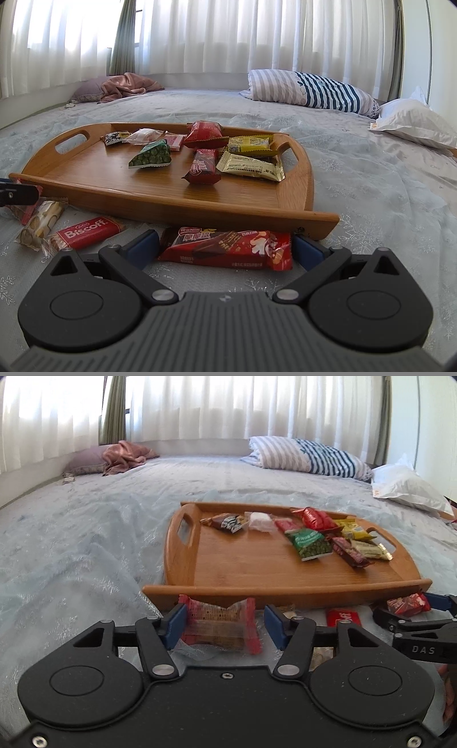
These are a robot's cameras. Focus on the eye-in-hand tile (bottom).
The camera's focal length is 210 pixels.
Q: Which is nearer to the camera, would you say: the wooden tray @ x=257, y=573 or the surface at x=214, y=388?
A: wooden tray @ x=257, y=573
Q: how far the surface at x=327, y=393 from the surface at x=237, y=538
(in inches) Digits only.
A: 73
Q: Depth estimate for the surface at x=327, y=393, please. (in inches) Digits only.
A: 50
